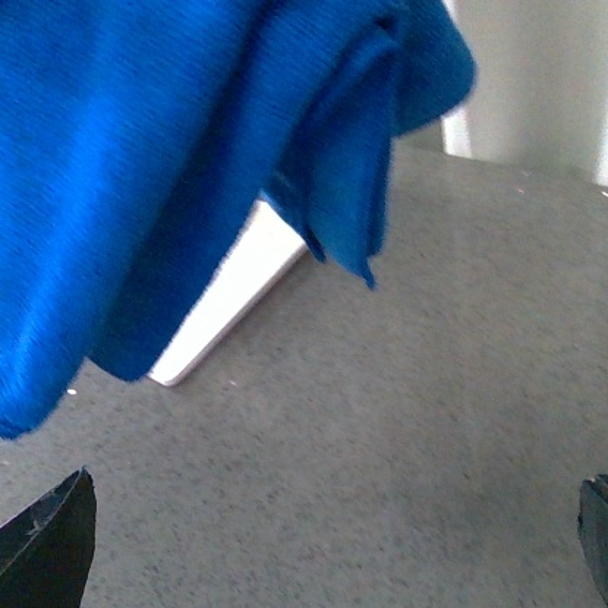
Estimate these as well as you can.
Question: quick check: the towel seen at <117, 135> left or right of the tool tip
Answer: Left

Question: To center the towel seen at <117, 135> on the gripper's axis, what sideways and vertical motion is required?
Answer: Left 4.8 centimeters, up 4.6 centimeters

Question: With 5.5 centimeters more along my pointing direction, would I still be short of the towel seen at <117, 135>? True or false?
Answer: True

